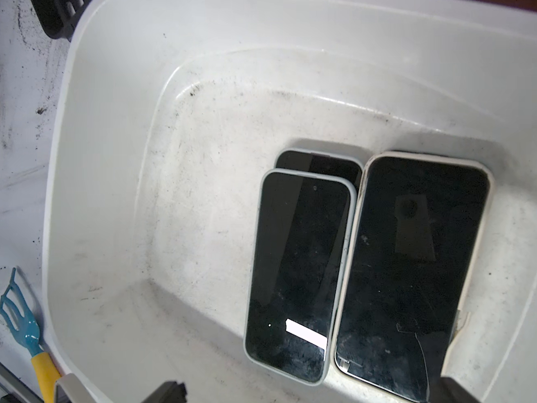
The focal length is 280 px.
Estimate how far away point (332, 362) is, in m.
0.227
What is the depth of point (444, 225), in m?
0.178
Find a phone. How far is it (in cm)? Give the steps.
Pixel: (307, 203)
Edge pixels: (282, 374), (311, 173)
Span in the image = sqrt((311 - 282)^2 + (374 - 173)^2) = 203 px
Actual span ≈ 15.3 cm
Distance from the camera = focal length * actual span / span in the image = 280 * 15.3 / 203 = 21.1 cm
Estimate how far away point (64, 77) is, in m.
0.209
